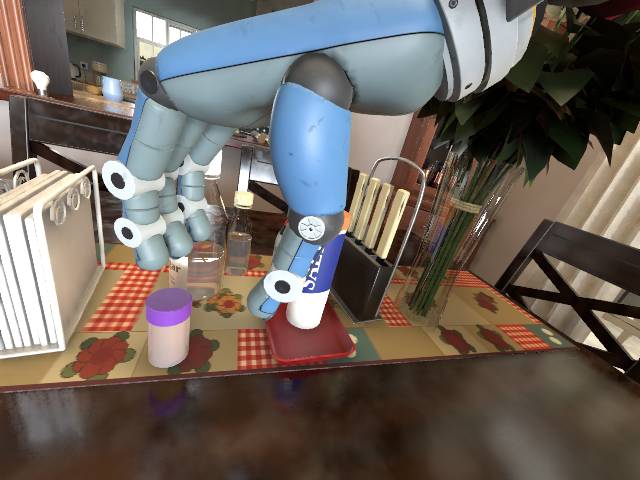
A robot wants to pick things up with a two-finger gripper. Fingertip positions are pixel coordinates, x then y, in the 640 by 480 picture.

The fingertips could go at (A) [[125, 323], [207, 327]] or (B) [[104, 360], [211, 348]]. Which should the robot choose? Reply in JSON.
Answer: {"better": "A", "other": "misses"}

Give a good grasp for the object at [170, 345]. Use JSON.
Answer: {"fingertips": [[132, 328], [201, 319]]}

